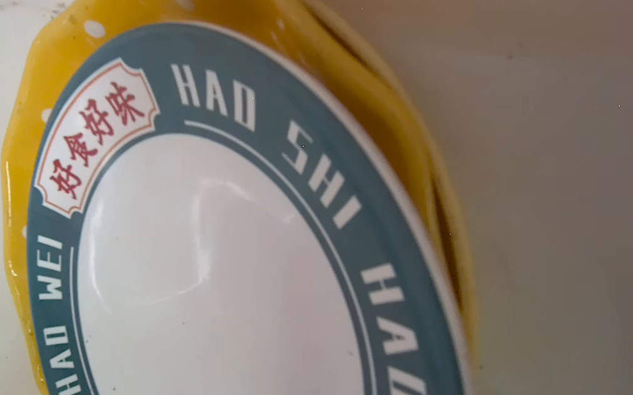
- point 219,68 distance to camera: 9.5cm
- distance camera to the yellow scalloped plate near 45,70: 14.8cm
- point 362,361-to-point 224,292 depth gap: 3.9cm
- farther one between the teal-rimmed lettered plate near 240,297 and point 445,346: The teal-rimmed lettered plate near 240,297
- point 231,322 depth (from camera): 11.8cm
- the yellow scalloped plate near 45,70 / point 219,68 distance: 9.6cm
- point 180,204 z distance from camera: 12.0cm
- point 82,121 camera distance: 12.7cm
